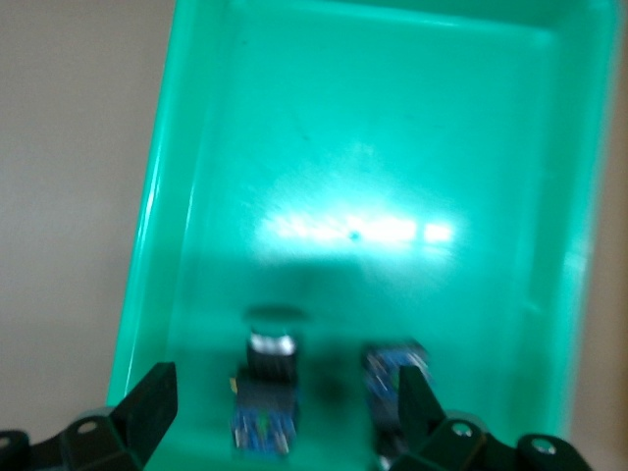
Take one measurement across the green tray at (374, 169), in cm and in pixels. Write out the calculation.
True span ≈ 25.3 cm
Edge pixels: (137, 233), (591, 236)
Apparent span = √((591 - 137)² + (236 - 233)²) = 454 px
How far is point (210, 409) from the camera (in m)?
0.237
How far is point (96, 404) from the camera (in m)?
0.239
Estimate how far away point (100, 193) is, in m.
0.245
